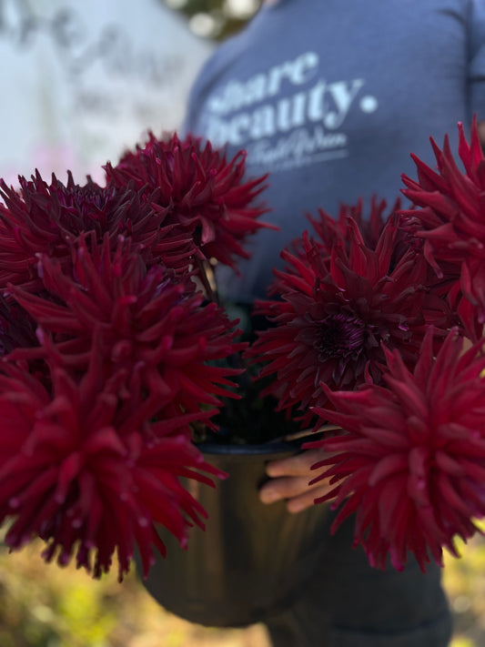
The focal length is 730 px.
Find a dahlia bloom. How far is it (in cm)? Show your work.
Location: (132, 327)
Opposite edges: (10, 285), (236, 396)
Span in the image = sqrt((236 - 10)^2 + (396 - 285)^2) = 252 px
Physical span: about 19.7 cm
Distance from the camera = focal length * physical span / span in the image = 730 * 19.7 / 252 = 57.1 cm
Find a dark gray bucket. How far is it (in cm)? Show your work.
Location: (238, 546)
Opposite edges: (200, 622), (293, 442)
Span in the image = sqrt((293 - 200)^2 + (622 - 442)^2) = 203 px
Physical span: about 24.5 cm
Distance from the camera = focal length * physical span / span in the image = 730 * 24.5 / 203 = 88.1 cm
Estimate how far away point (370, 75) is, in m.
1.161
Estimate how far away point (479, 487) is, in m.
0.542
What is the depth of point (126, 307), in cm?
56.0
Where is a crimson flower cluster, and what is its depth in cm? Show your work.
Location: (341, 312)
Opposite edges: (272, 392), (399, 230)
Span in the image = sqrt((399 - 272)^2 + (392 - 230)^2) = 206 px
Physical span: about 18.5 cm
Distance from the camera = focal length * physical span / span in the image = 730 * 18.5 / 206 = 65.6 cm
